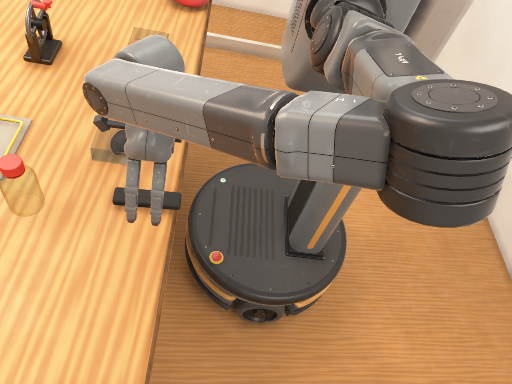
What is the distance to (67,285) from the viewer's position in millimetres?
738

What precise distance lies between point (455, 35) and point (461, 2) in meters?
2.17

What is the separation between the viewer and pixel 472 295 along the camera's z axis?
5.878ft

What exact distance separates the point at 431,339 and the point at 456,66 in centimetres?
172.8

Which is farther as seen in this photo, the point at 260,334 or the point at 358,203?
the point at 358,203

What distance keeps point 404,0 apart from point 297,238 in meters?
0.85

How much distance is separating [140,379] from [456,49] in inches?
104.87

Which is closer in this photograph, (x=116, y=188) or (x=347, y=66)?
(x=347, y=66)

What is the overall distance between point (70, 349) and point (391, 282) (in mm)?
1398

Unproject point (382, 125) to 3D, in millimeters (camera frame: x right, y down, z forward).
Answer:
(105, -55, 338)

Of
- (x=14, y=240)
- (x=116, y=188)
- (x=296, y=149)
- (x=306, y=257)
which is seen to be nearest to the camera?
(x=296, y=149)

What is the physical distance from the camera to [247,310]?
142.7 cm

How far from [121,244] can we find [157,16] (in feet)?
2.70

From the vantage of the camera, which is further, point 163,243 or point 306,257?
point 306,257

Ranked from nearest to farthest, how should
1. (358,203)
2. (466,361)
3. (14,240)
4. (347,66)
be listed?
(347,66)
(14,240)
(466,361)
(358,203)

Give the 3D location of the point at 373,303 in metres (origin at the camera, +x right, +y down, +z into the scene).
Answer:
(0.481, 0.456, 1.673)

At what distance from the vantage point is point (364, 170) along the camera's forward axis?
1.187ft

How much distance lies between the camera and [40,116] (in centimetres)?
95.9

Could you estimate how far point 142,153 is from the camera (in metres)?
0.67

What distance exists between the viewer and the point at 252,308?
4.621ft

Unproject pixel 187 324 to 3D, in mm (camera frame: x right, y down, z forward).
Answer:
(-247, 478, 1474)

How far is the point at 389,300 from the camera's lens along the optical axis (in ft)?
5.56

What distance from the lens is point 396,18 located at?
0.71 meters
